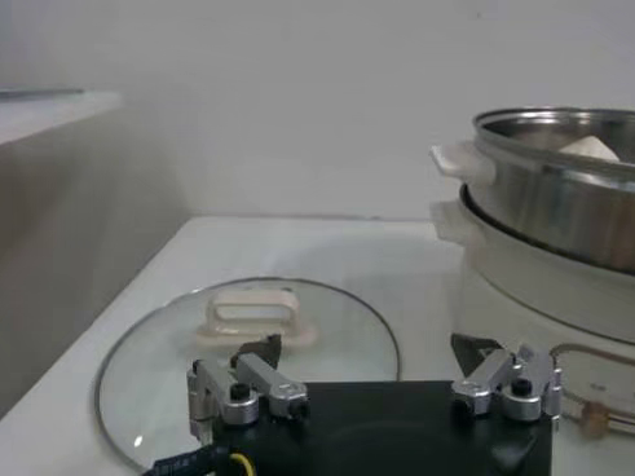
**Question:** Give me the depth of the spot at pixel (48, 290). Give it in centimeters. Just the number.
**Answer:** 86.3

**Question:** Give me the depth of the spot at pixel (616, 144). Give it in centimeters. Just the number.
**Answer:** 44.9

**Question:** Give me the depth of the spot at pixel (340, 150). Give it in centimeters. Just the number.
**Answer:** 69.3

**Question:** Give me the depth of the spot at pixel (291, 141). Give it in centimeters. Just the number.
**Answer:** 69.5

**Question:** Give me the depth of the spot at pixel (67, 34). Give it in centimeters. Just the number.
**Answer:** 66.1

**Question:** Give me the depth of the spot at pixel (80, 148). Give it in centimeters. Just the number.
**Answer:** 73.5

